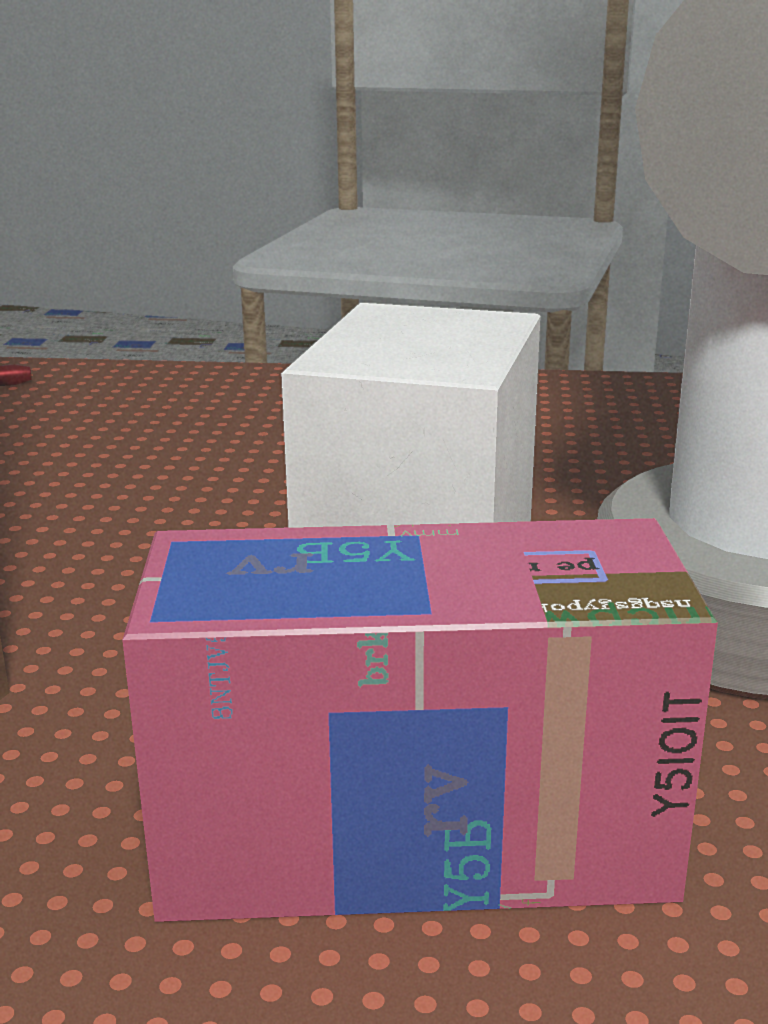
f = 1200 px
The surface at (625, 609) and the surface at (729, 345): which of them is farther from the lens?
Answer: the surface at (729, 345)
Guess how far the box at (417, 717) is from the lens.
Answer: 23.8 centimeters
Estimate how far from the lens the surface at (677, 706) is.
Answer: 23.9 centimeters
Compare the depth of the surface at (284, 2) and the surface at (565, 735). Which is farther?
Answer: the surface at (284, 2)
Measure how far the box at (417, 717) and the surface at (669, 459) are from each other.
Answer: 28.7 centimeters
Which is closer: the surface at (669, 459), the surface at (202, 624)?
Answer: the surface at (202, 624)
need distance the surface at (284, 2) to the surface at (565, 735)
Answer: 261.6 centimeters
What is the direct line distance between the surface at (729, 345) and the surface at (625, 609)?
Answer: 11.5 centimeters
